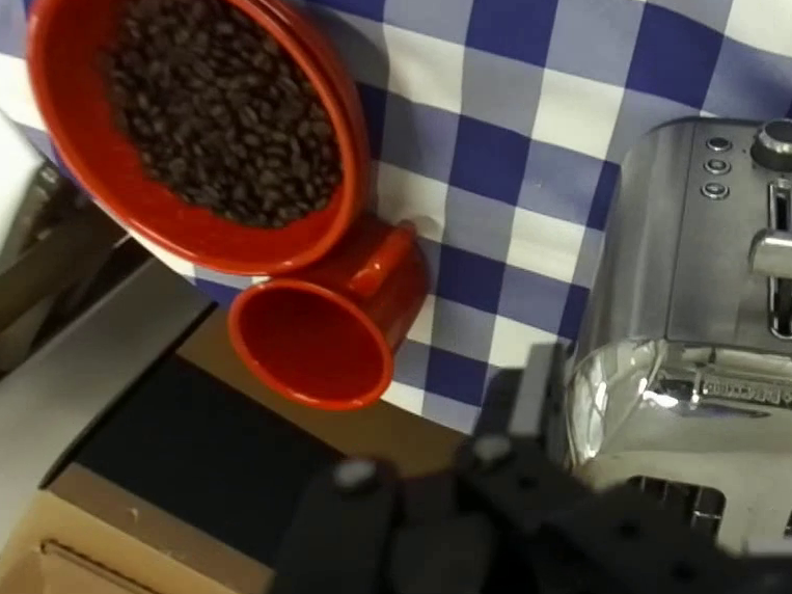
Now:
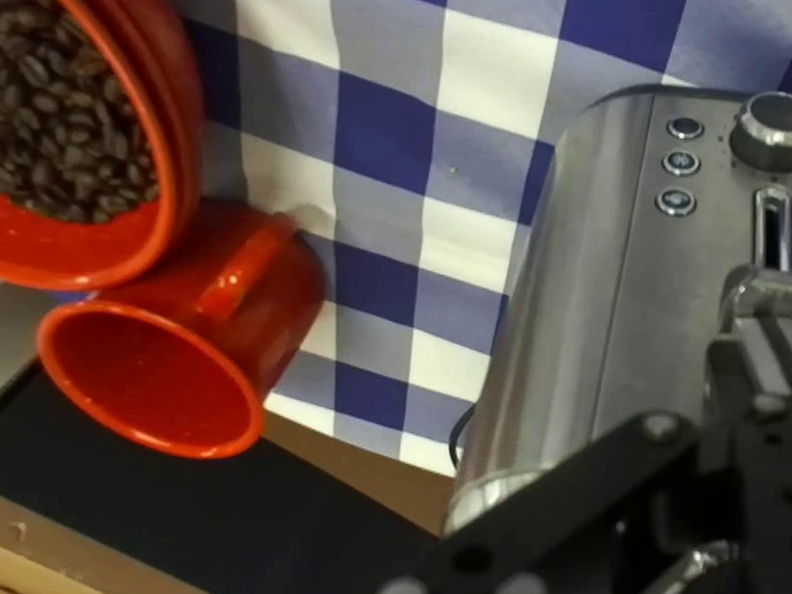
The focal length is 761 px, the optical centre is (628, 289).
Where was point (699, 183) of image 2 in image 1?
[730, 178]
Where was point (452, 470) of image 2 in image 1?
hidden
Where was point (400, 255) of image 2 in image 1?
[492, 254]
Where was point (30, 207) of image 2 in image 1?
[228, 216]
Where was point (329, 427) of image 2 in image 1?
[418, 405]
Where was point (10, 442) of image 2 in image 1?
[126, 439]
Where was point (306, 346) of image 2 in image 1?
[411, 331]
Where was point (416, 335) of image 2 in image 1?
[498, 321]
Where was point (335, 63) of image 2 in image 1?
[458, 109]
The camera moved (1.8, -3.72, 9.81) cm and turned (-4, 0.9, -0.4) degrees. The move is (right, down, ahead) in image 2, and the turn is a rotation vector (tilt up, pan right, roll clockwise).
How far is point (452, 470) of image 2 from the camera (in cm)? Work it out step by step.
Same point in image 1: hidden, so can't triangulate
Estimated depth ~ 46.2 cm
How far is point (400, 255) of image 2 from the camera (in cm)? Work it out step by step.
Same point in image 1: (492, 254)
Lens distortion: small
Without the rotation = (492, 254) rotated by (4, -0.9, 0.4) degrees = (479, 199)
Disparity in x = 479 - 400 = 79 px
Pixels from centre = 479 - 628 = -149 px
Depth = (focal length * move right - pixels from centre * move ahead) / disparity = (761 * 1.8 - (-149) * 9.81) / 79 = (1369.8 - (-1461.69)) / 79 = 2831.49 / 79 = 35.8 cm
